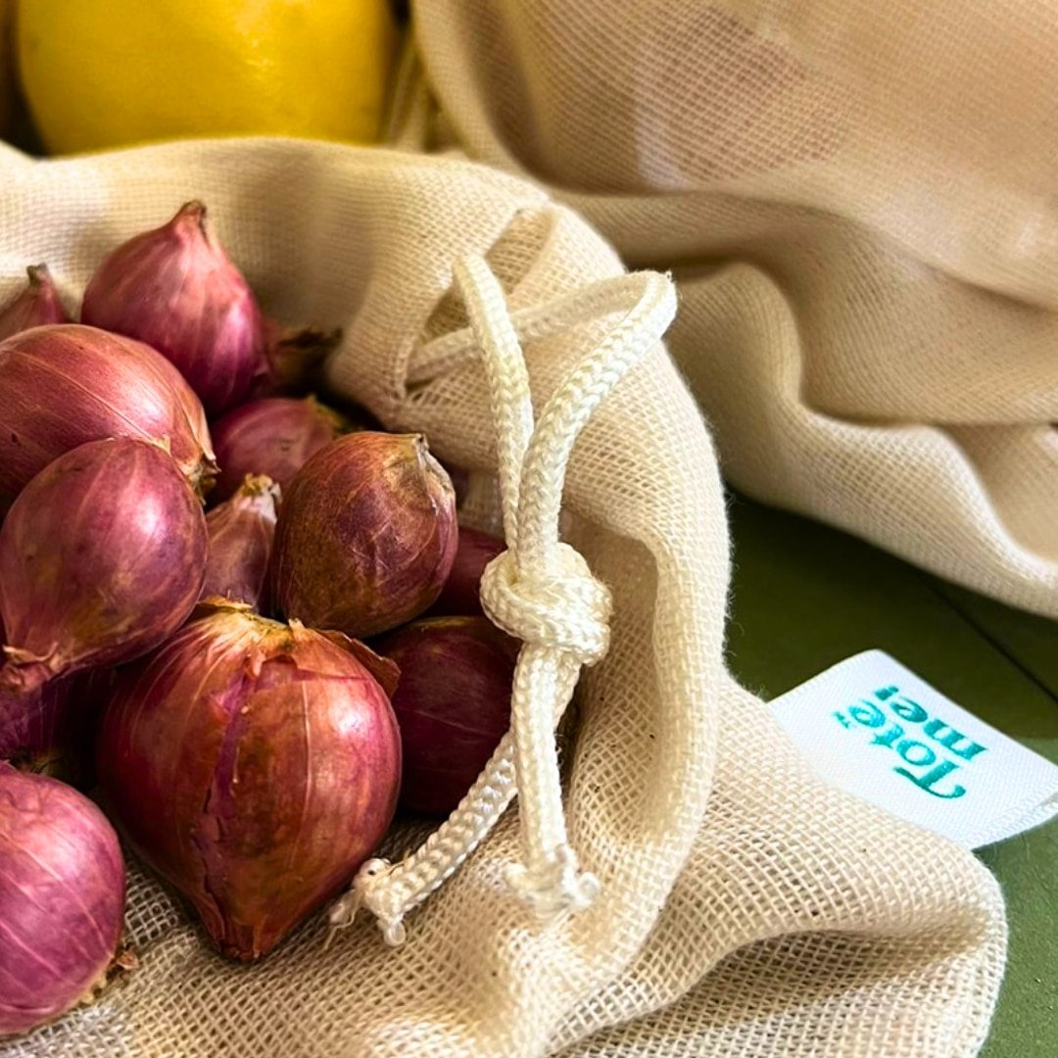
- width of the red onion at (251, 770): 3.5 cm.
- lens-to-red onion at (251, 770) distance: 22.4 cm.
